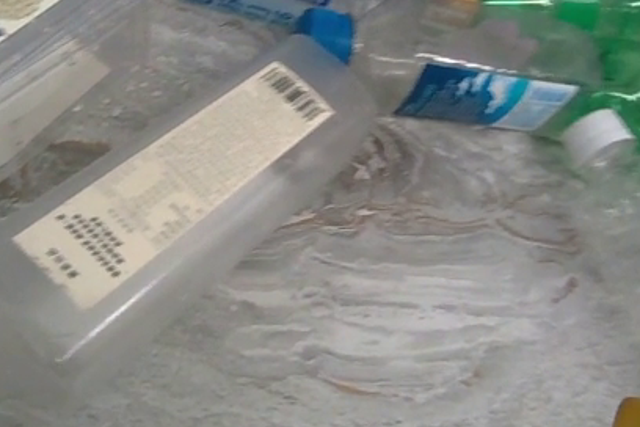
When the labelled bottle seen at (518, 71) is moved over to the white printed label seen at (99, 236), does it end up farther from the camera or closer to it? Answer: Closer
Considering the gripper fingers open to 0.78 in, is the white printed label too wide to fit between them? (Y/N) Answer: Y
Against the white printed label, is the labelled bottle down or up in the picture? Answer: Up
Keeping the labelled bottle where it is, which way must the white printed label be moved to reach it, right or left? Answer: Right
